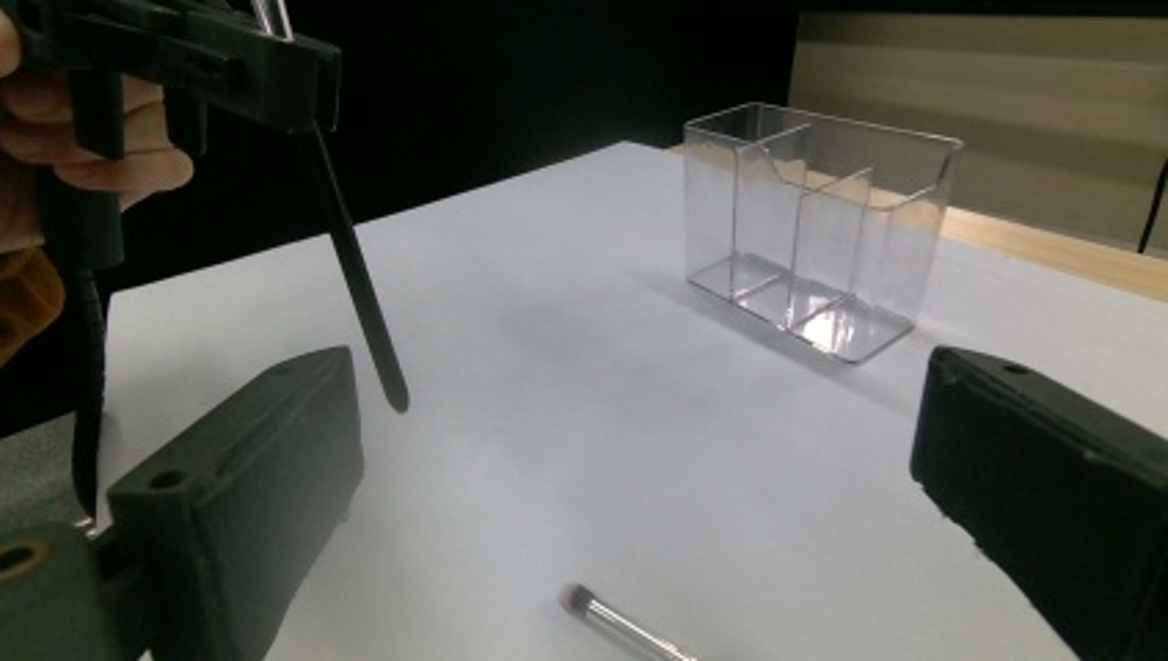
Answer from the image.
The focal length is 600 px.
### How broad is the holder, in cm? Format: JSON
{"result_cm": 13.1}

